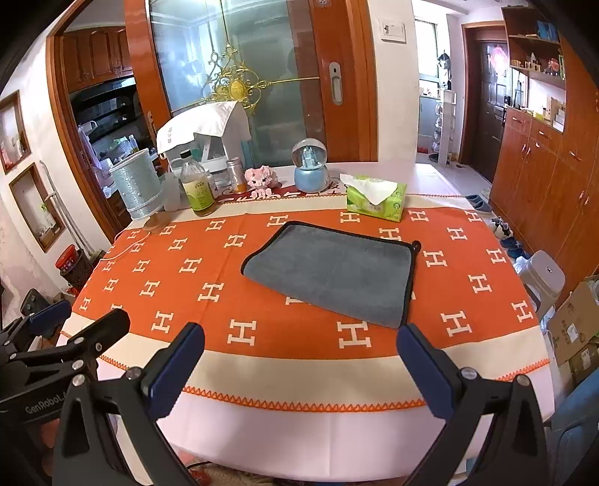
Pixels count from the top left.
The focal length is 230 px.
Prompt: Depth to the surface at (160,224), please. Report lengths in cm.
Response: 61.4 cm

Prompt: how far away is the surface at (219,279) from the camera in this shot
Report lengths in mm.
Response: 439 mm

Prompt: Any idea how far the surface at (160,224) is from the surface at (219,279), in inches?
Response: 14.0 in

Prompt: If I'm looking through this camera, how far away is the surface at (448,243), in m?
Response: 0.428 m

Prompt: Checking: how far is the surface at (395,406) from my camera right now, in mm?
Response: 234 mm

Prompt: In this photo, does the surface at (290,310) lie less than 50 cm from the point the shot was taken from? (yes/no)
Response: Yes

